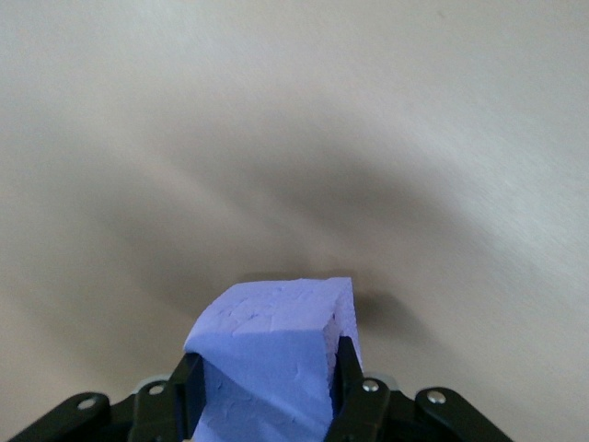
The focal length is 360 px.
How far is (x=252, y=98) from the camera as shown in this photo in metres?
0.201

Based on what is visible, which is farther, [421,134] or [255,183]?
[255,183]

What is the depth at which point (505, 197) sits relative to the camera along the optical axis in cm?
16.9

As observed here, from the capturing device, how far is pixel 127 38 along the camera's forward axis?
8.72 inches

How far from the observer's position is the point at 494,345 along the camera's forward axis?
0.178m

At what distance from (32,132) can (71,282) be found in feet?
0.366

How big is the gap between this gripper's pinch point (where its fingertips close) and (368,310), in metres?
0.060

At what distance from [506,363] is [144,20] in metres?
0.281

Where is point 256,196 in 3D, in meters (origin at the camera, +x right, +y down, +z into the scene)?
(-0.024, -0.015, 0.207)

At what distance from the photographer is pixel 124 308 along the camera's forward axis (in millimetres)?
246

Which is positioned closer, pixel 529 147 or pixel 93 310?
pixel 529 147

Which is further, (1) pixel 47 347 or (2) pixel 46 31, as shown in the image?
(1) pixel 47 347

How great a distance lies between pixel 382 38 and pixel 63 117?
21.5 centimetres

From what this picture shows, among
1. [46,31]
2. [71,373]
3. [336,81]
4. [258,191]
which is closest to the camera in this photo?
[336,81]

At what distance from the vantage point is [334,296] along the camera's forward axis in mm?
151

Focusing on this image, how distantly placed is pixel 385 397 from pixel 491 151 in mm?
125

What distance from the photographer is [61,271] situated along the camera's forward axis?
0.853 feet

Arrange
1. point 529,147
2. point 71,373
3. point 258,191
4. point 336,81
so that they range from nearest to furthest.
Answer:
point 529,147, point 336,81, point 258,191, point 71,373

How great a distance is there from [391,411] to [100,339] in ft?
0.749

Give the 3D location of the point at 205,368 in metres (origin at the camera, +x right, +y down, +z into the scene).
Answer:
(-0.036, 0.057, 0.139)

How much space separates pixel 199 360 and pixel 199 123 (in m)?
0.138

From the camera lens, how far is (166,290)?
23.4 cm

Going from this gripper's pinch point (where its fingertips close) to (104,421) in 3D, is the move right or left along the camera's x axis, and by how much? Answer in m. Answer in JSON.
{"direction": "left", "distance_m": 0.046}

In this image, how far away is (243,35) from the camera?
19.9 cm

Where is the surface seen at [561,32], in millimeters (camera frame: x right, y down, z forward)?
(117, -83, 155)

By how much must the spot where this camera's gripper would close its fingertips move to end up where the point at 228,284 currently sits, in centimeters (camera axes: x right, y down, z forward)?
(-3.1, -2.1, 5.5)

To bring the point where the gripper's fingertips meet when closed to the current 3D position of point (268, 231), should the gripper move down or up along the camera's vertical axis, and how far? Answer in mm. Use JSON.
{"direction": "up", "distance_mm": 54}
